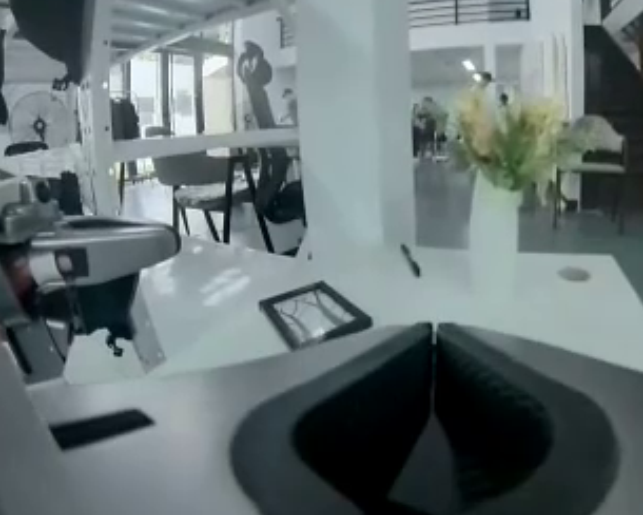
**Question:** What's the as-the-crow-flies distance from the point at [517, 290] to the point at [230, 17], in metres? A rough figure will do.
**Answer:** 1.15 metres

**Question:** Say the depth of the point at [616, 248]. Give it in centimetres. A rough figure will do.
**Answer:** 137 centimetres

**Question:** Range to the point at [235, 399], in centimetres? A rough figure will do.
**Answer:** 7 centimetres

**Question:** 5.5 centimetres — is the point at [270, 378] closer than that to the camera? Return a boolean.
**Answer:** False

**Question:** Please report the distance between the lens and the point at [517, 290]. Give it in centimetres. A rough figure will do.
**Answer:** 46 centimetres

